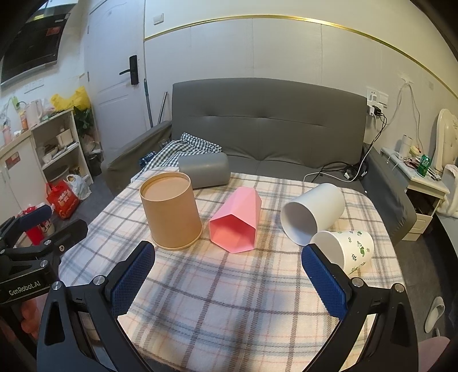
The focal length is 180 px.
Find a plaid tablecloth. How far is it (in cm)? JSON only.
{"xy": [223, 298], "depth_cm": 18.3}
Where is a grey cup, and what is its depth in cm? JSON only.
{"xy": [205, 170], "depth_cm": 34.1}
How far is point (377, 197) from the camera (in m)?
0.578
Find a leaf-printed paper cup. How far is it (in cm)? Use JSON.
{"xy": [348, 249], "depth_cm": 15.6}
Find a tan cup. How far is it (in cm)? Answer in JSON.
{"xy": [171, 210], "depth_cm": 21.1}
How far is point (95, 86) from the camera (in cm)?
114.3
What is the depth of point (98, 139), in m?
1.523
